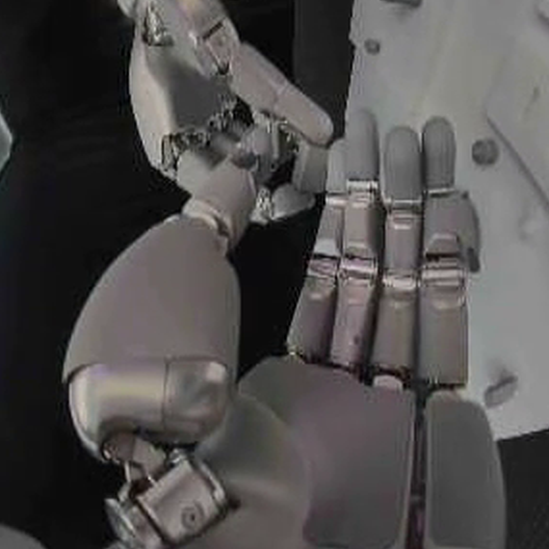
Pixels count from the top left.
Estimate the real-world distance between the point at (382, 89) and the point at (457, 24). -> 5.2 inches.
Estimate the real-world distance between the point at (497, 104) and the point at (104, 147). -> 54.3 inches.
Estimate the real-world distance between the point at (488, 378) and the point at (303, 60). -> 24.7 inches.
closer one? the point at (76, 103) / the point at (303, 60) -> The point at (303, 60).
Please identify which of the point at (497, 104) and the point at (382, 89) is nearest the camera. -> The point at (497, 104).
